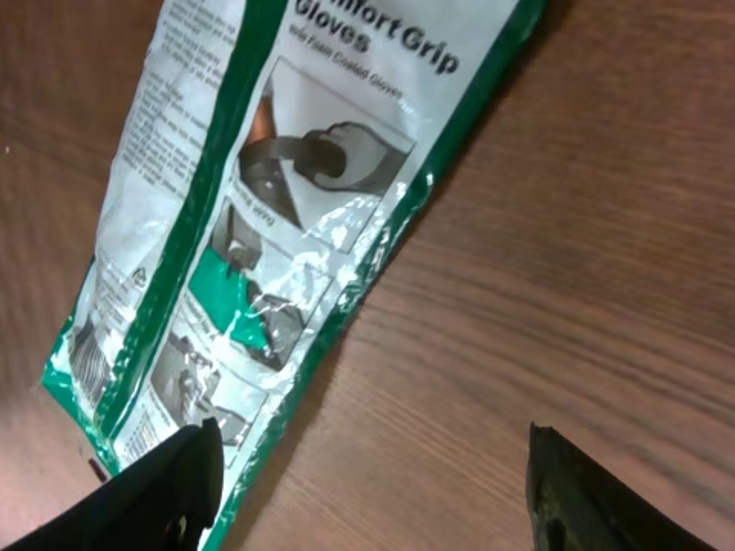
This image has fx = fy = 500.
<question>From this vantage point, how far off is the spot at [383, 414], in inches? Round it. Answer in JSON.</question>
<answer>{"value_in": 6}</answer>
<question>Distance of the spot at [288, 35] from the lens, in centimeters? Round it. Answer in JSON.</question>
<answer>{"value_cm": 15}</answer>
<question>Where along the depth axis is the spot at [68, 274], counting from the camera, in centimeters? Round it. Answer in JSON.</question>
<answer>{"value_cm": 26}</answer>
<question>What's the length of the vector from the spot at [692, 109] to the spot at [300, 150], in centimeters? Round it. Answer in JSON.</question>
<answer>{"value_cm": 10}</answer>
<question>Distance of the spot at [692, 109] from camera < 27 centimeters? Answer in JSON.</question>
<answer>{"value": true}</answer>
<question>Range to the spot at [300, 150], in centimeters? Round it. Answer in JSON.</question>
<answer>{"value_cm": 15}</answer>
